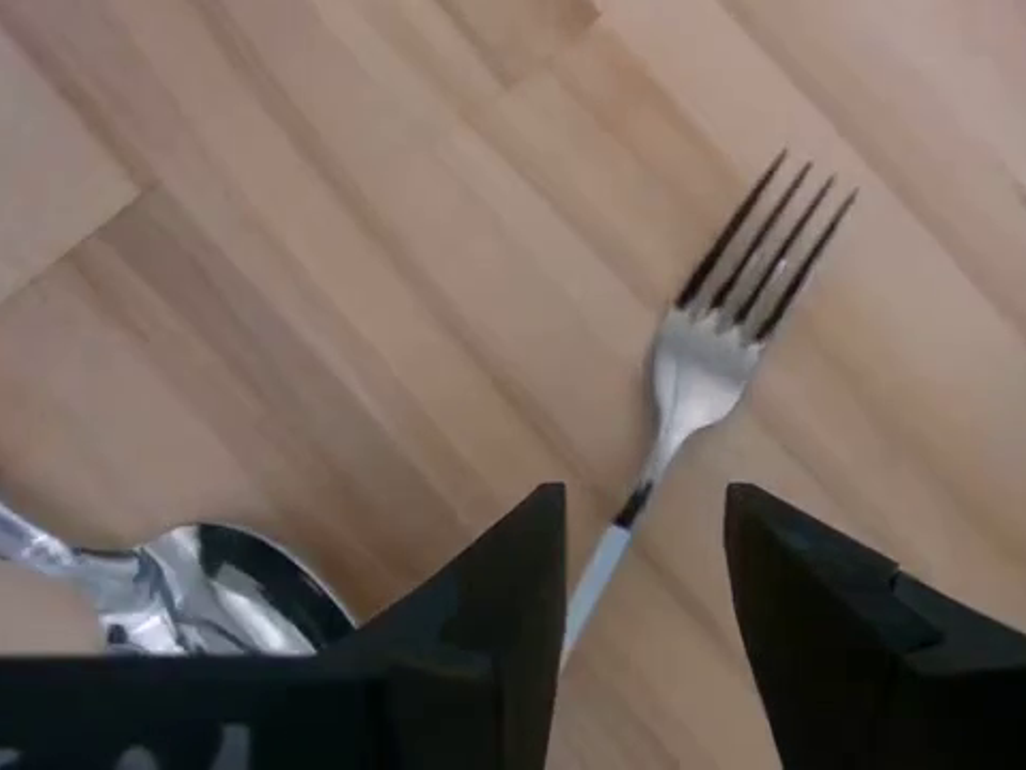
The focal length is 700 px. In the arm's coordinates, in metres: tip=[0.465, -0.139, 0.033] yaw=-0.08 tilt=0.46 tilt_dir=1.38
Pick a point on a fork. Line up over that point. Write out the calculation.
Fork: at (719, 324)
Where the gripper would land: (632, 500)
Error right in the image ≈ 0.019 m
Error up in the image ≈ 0.037 m
Image right, in the arm's axes = (cos(yaw), sin(yaw)) = (cos(-0.08), sin(-0.08)) = (0.997, -0.080)
Image up, in the arm's axes = (-sin(yaw), cos(yaw)) = (0.080, 0.997)
Move = error right × image right + error up × image up = 0.019 × (0.997, -0.080) + 0.037 × (0.080, 0.997) = (0.022, 0.035) m
Target = tip + move = (0.465, -0.139) + (0.022, 0.035) = (0.487, -0.104) m
Length of the move = √(0.022² + 0.035²) = 0.041 m
Already lined up (within 0.02 m)? 0.041 ≥ 0.02, so no
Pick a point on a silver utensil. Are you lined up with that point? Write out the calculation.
Silver utensil: at (197, 595)
Where the gripper would land: (632, 500)
Error right in the image ≈ -0.079 m
Error up in the image ≈ -0.015 m
Image right, in the arm's axes = (cos(yaw), sin(yaw)) = (cos(-0.08), sin(-0.08)) = (0.997, -0.080)
Image up, in the arm's axes = (-sin(yaw), cos(yaw)) = (0.080, 0.997)
Move = error right × image right + error up × image up = -0.079 × (0.997, -0.080) + (-0.015) × (0.080, 0.997) = (-0.080, -0.009) m
Target = tip + move = (0.465, -0.139) + (-0.080, -0.009) = (0.385, -0.148) m
Length of the move = √((-0.080)² + (-0.009)²) = 0.081 m
Lined up (within 0.02 m)? 0.081 ≥ 0.02, so no
